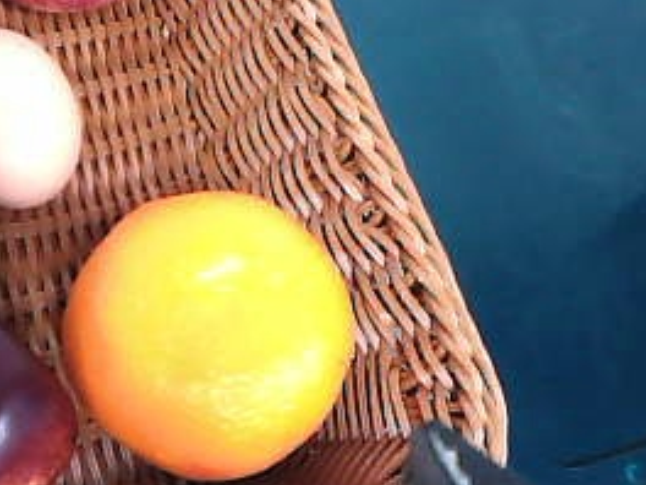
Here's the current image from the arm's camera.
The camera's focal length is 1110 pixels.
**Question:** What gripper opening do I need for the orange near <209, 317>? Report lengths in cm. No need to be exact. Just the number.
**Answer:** 7

